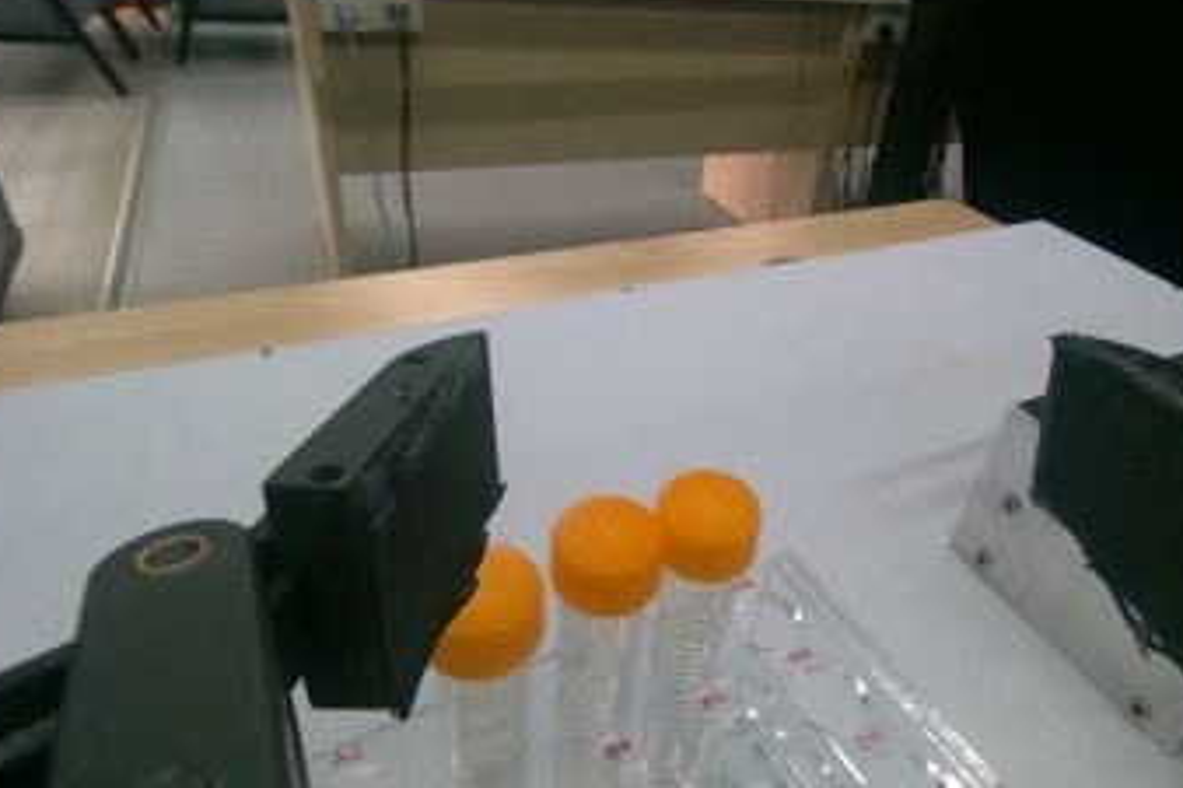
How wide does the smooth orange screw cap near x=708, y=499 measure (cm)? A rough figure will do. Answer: Maybe 2 cm.
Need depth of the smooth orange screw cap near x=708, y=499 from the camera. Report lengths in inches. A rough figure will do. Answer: The smooth orange screw cap near x=708, y=499 sits about 6 in away.
